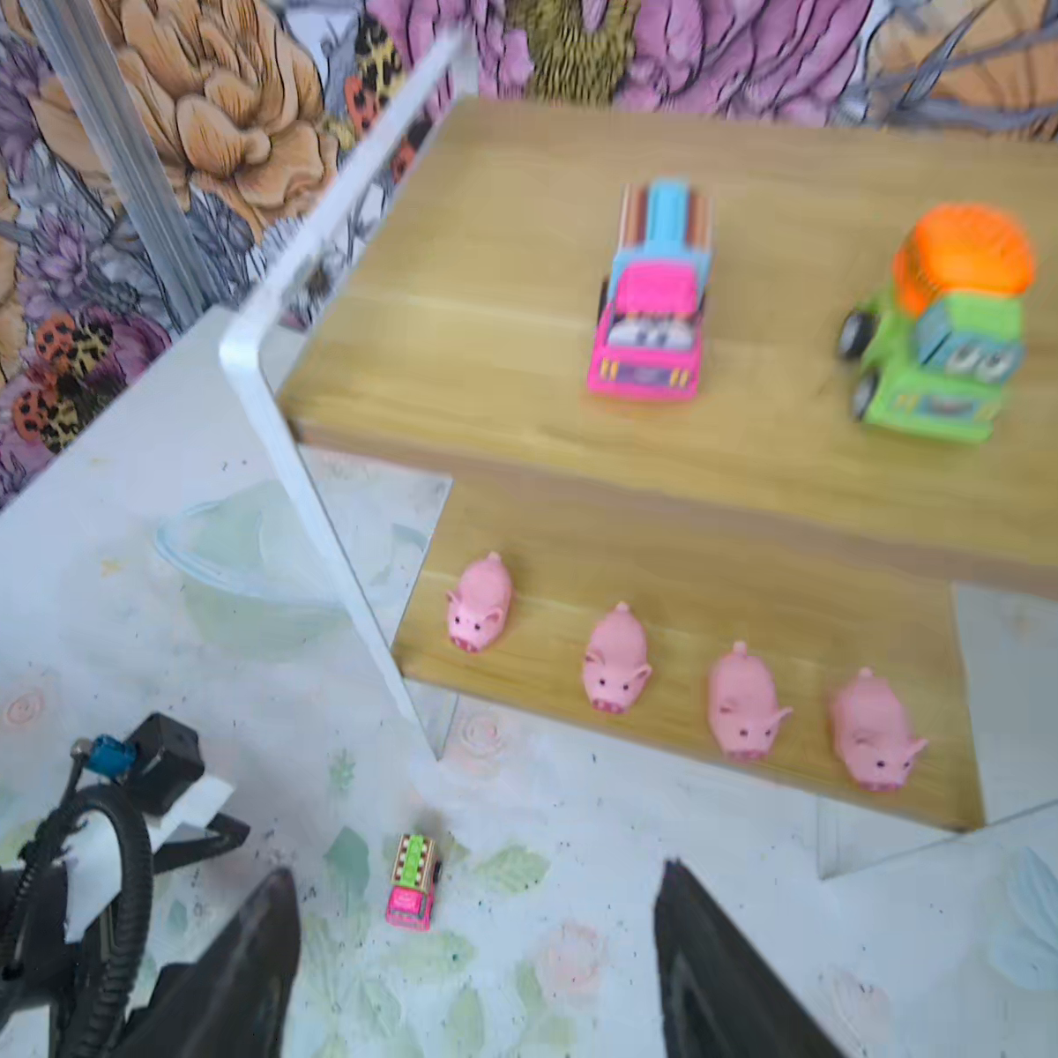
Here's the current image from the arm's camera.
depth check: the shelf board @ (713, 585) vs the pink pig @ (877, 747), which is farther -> The shelf board.
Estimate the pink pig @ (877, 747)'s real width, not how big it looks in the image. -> 3.4 centimetres.
